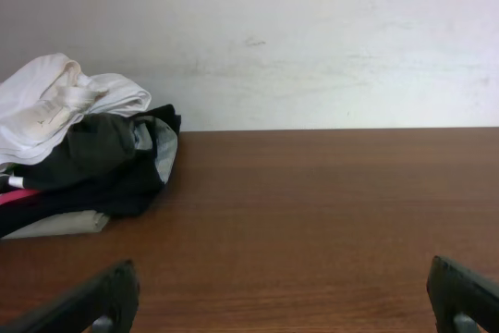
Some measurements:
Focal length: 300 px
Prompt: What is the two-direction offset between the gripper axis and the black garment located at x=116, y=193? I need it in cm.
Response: left 20.2 centimeters; down 11.3 centimeters

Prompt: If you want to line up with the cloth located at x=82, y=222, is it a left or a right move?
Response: left

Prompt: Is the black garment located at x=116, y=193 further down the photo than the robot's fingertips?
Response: no

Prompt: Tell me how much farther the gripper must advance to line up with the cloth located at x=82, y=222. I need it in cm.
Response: 21.4 centimeters

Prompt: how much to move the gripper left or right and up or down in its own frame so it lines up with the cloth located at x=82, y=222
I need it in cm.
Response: left 23.9 centimeters; down 14.0 centimeters

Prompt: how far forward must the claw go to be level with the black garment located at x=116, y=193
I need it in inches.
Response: 9.2 inches

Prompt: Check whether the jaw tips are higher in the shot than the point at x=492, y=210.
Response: no

